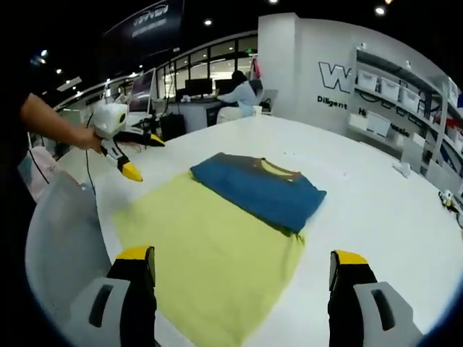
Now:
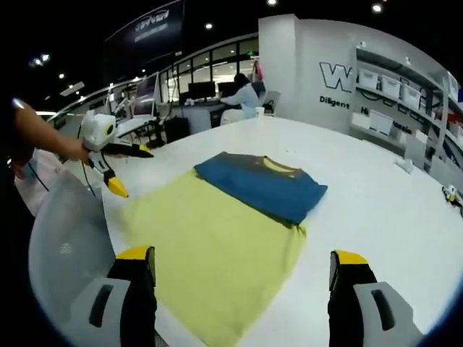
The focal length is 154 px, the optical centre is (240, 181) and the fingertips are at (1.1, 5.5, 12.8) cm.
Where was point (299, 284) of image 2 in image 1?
[298, 292]
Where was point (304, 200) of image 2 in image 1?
[303, 206]
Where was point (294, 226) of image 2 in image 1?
[293, 234]
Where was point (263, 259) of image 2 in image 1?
[262, 267]
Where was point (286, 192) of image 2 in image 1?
[284, 197]
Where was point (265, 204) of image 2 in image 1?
[263, 209]
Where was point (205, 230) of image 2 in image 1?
[202, 236]
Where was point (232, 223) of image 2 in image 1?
[230, 229]
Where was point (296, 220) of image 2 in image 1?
[295, 228]
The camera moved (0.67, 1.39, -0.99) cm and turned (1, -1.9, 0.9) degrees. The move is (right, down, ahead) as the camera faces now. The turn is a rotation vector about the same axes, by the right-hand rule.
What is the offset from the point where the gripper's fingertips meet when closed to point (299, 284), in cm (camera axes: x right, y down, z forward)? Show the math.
In image 1: (298, 292)
Lens distortion: too large to triangulate
Depth ~ 16.9 cm
Right of the camera ~ 8.5 cm
Down from the camera ~ 14.7 cm
From the fingertips = (right, down, depth) - fingertips = (8.5, 14.7, 16.9) - (1.1, 5.5, 12.8) = (7.4, 9.2, 4.1) cm
Would closing now pinch that exact spot? no
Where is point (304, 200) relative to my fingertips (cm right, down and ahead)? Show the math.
In image 1: (303, 206)
Lens distortion: small
With the camera's turn undone = (303, 206) rotated by (-1, 1.9, -0.9) degrees = (310, 208)
Disparity in y = 208 - 200 = 8 px, too small to triangulate
Depth ~ 30.1 cm
Right of the camera ~ 13.6 cm
Down from the camera ~ 4.1 cm
From the fingertips = (right, down, depth) - fingertips = (13.6, 4.1, 30.1) - (1.1, 5.5, 12.8) = (12.5, -1.4, 17.3) cm
Would closing now pinch that exact spot? no
